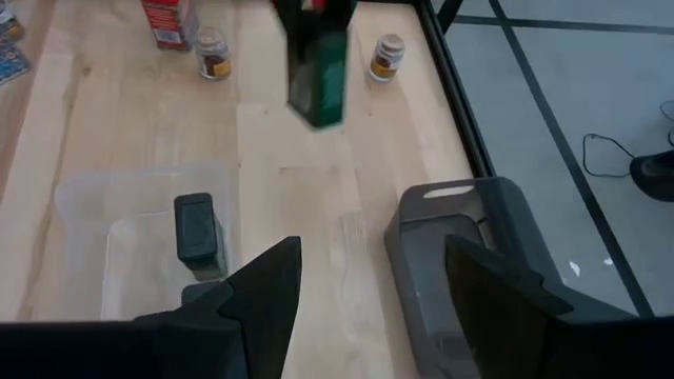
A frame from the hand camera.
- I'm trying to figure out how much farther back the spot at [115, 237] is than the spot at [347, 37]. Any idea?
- About 101mm further away.
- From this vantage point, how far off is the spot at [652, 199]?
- The spot at [652, 199] sits about 1630mm away.
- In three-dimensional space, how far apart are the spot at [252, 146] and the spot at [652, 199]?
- roughly 2028mm
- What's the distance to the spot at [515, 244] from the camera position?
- It's roughly 364mm from the lens.
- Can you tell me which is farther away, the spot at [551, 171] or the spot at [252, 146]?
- The spot at [551, 171] is farther.
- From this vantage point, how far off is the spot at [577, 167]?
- Maybe 1643mm.
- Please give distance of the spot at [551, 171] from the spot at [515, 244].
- 1496mm or so.
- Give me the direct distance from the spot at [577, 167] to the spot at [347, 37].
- Looks like 1813mm.
